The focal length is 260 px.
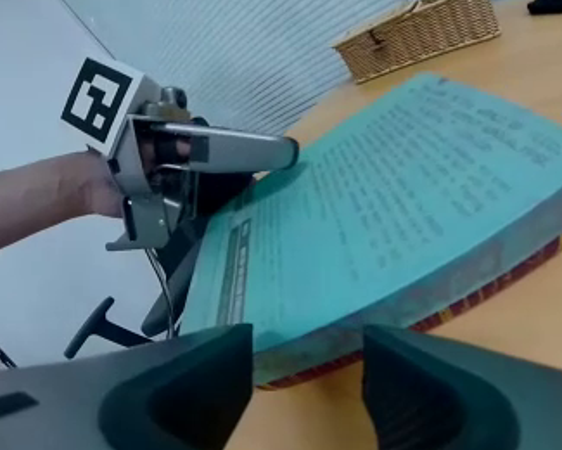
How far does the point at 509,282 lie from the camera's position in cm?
11.8

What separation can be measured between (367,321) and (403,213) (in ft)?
0.165

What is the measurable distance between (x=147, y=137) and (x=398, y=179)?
0.555ft

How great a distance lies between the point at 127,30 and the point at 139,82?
1008 millimetres

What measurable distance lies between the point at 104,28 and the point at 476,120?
1.289m

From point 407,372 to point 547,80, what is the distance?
328 millimetres

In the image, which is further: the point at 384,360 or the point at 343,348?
the point at 343,348

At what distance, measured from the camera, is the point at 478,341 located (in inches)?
4.64

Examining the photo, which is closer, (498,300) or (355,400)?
(498,300)

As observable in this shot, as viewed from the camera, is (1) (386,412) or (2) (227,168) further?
(2) (227,168)

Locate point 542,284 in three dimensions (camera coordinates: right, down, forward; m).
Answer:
(0.147, 0.039, 0.107)

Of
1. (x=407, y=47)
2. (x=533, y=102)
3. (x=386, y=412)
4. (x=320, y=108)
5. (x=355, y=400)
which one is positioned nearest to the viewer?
(x=386, y=412)

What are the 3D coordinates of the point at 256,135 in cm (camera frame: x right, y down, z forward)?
(-1.8, -6.1, 17.3)

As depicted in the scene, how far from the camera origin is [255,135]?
6.81 inches

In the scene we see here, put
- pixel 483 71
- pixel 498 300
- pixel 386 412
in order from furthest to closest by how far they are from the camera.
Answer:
1. pixel 483 71
2. pixel 498 300
3. pixel 386 412

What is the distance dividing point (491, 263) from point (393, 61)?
0.461 meters

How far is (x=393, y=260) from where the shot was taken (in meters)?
0.101

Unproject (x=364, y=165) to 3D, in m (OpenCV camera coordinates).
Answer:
(0.051, -0.036, 0.152)

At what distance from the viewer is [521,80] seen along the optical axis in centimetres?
19.4

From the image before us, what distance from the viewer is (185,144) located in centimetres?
17.8

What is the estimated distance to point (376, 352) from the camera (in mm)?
82

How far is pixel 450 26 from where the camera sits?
29.7 centimetres

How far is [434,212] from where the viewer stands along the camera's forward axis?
0.100m
